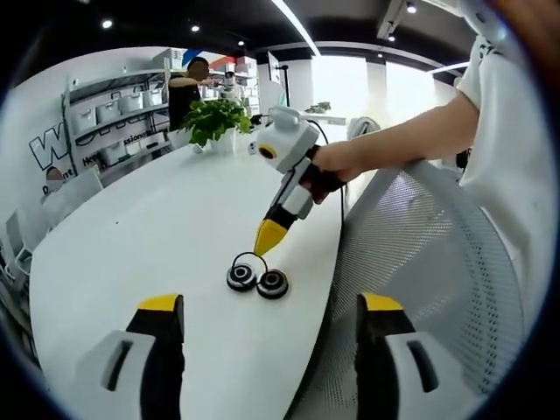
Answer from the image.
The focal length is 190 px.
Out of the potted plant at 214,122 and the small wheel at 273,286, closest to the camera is the small wheel.
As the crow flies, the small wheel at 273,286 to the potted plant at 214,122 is 32 inches.
